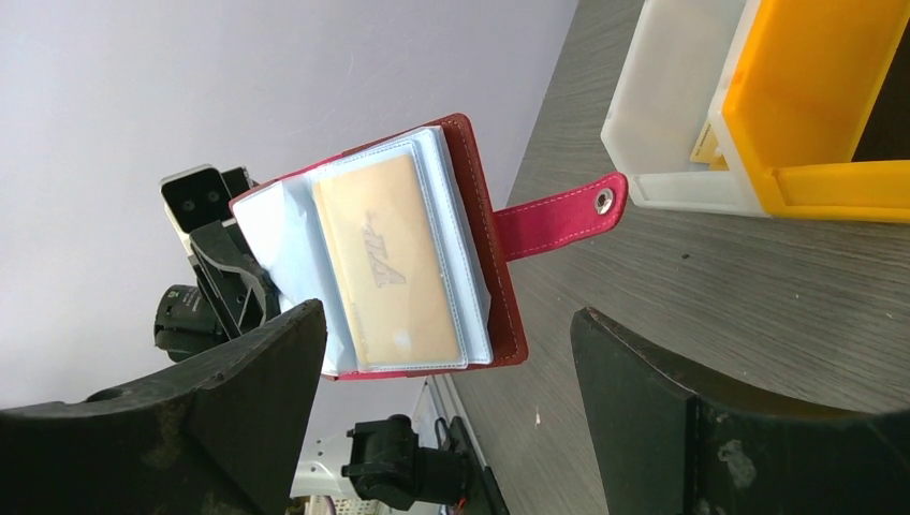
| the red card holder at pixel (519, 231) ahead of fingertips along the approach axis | 4.2 cm |
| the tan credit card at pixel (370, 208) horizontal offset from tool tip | 3.2 cm to the left |
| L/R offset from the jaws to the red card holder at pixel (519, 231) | 2.7 cm to the right |
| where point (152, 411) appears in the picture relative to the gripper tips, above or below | below |
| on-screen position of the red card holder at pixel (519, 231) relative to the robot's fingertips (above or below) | above |
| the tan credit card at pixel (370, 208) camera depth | 18.7 cm |
